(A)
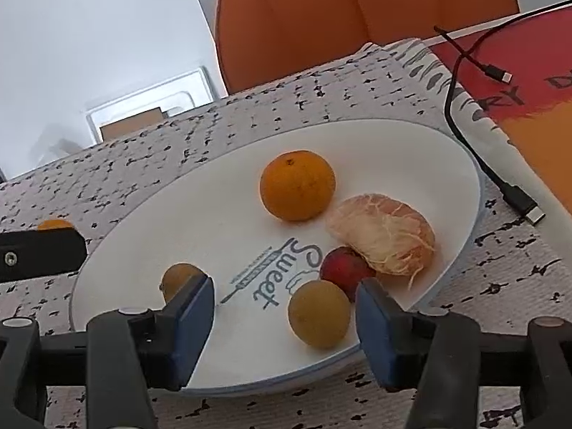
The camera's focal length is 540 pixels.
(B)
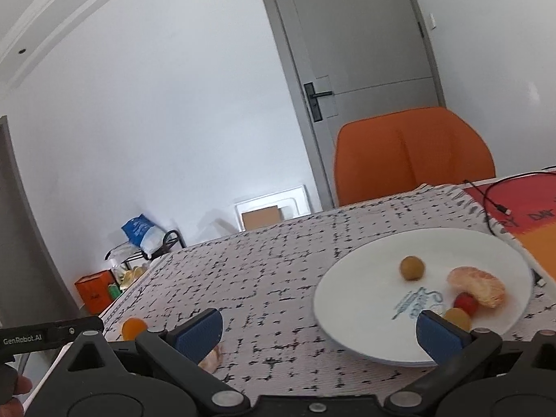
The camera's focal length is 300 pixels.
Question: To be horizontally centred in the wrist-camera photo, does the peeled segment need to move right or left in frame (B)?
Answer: Left

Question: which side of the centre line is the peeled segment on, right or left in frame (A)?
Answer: Right

